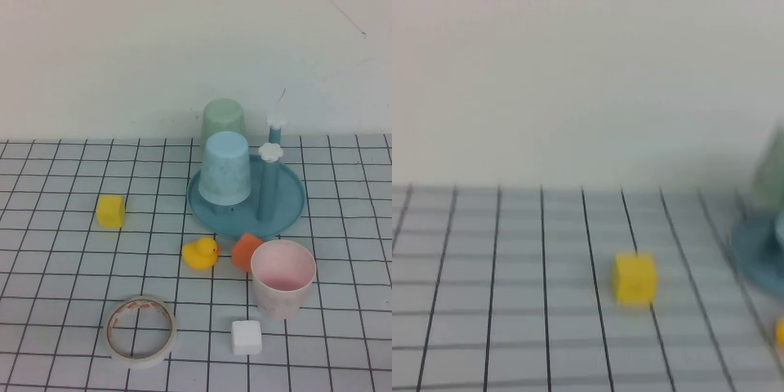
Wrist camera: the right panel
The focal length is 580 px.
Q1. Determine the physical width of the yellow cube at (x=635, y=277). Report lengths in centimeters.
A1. Approximately 4.1 cm.

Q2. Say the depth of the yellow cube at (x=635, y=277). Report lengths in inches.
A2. The camera is 20.8 in from the yellow cube at (x=635, y=277).

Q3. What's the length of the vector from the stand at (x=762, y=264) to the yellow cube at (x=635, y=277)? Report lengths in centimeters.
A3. I get 17.5 cm.

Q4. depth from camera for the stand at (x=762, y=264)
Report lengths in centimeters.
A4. Roughly 63.3 cm.

